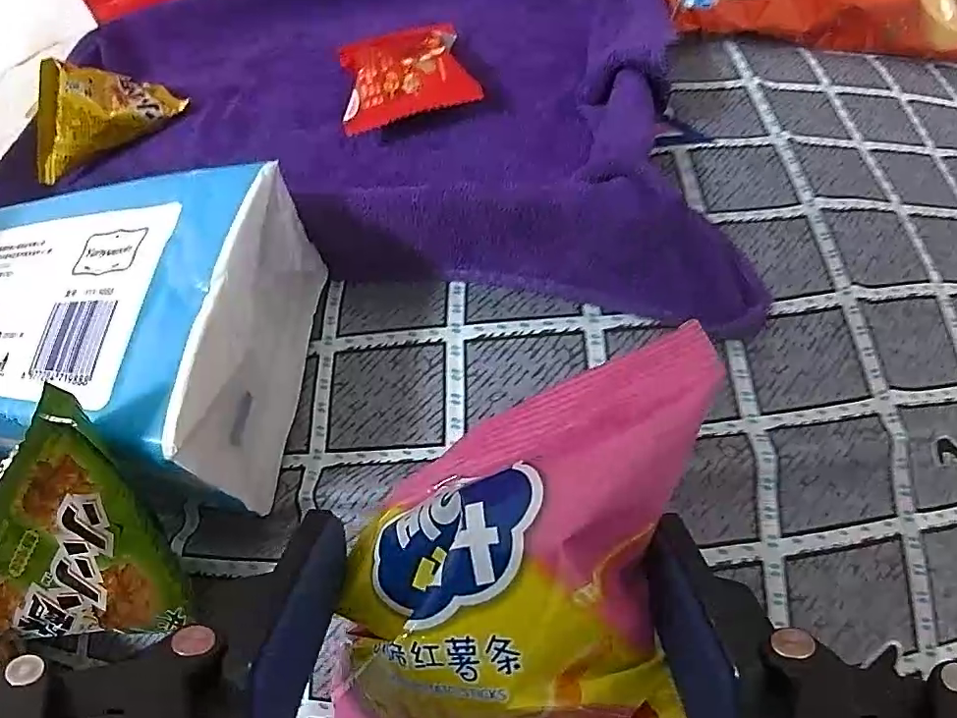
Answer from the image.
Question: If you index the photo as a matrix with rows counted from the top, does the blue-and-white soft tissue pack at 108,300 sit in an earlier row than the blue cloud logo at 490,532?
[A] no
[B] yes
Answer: B

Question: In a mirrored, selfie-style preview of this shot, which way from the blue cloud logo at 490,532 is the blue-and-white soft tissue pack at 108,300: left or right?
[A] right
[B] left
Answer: A

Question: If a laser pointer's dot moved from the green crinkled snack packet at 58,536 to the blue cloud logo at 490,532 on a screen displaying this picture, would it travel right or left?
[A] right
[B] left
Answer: A

